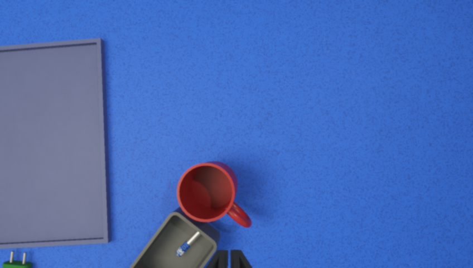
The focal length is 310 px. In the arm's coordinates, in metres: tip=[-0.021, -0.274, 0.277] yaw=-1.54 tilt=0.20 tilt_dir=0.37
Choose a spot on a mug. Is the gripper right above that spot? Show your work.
Mug: pixel (210, 194)
Going straight down, the gripper lands at: (244, 183)
Offset right in the image ≈ -0.049 m
Offset up in the image ≈ -0.014 m
Image right, in the arm's axes = (cos(yaw), sin(yaw)) = (cos(-1.54), sin(-1.54)) = (0.031, -1.000)
Image up, in the arm's axes = (-sin(yaw), cos(yaw)) = (1.000, 0.031)
Move = offset right × image right + offset up × image up = -0.049 × (0.031, -1.000) + (-0.014) × (1.000, 0.031) = (-0.016, 0.049) m
Target = tip + move = (-0.021, -0.274) + (-0.016, 0.049) = (-0.037, -0.225) m
Distance to move = √((-0.016)² + 0.049²) = 0.052 m
Lined up (within 0.02 m)? 0.052 ≥ 0.02, so no
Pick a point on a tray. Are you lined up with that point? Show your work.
Tray: pixel (175, 240)
Going straight down, the gripper lands at: (244, 183)
Offset right in the image ≈ -0.100 m
Offset up in the image ≈ -0.081 m
Image right, in the arm's axes = (cos(yaw), sin(yaw)) = (cos(-1.54), sin(-1.54)) = (0.031, -1.000)
Image up, in the arm's axes = (-sin(yaw), cos(yaw)) = (1.000, 0.031)
Move = offset right × image right + offset up × image up = -0.100 × (0.031, -1.000) + (-0.081) × (1.000, 0.031) = (-0.084, 0.097) m
Target = tip + move = (-0.021, -0.274) + (-0.084, 0.097) = (-0.105, -0.177) m
Distance to move = √((-0.084)² + 0.097²) = 0.128 m
Lined up (within 0.02 m)? 0.128 ≥ 0.02, so no
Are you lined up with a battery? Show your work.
Battery: pixel (188, 243)
Going straight down, the gripper lands at: (244, 183)
Offset right in the image ≈ -0.080 m
Offset up in the image ≈ -0.083 m
Image right, in the arm's axes = (cos(yaw), sin(yaw)) = (cos(-1.54), sin(-1.54)) = (0.031, -1.000)
Image up, in the arm's axes = (-sin(yaw), cos(yaw)) = (1.000, 0.031)
Move = offset right × image right + offset up × image up = -0.080 × (0.031, -1.000) + (-0.083) × (1.000, 0.031) = (-0.085, 0.077) m
Target = tip + move = (-0.021, -0.274) + (-0.085, 0.077) = (-0.106, -0.197) m
Distance to move = √((-0.085)² + 0.077²) = 0.115 m
Lined up (within 0.02 m)? 0.115 ≥ 0.02, so no
